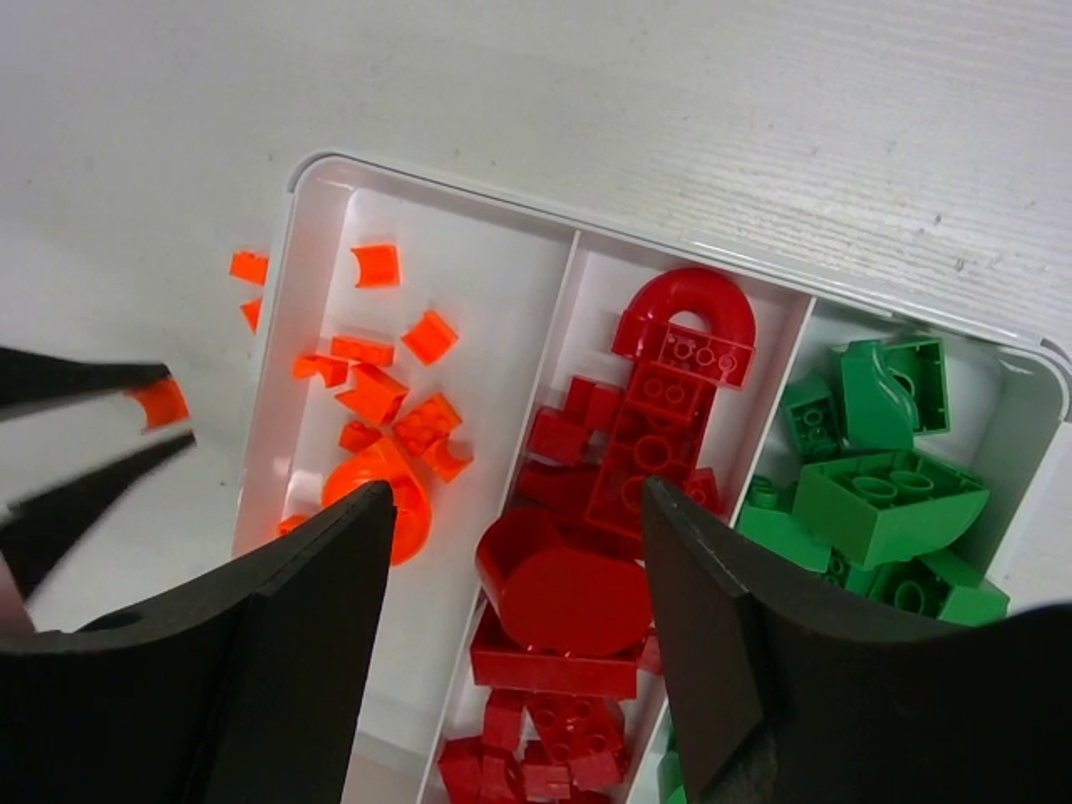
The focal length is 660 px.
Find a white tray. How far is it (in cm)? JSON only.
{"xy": [533, 283], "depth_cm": 25.9}
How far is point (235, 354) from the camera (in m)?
0.294
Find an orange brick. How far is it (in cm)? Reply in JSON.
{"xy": [347, 347], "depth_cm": 26.8}
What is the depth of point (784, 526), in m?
0.224
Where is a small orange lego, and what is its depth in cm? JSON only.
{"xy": [377, 260], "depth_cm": 26.6}
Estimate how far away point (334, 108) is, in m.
0.269
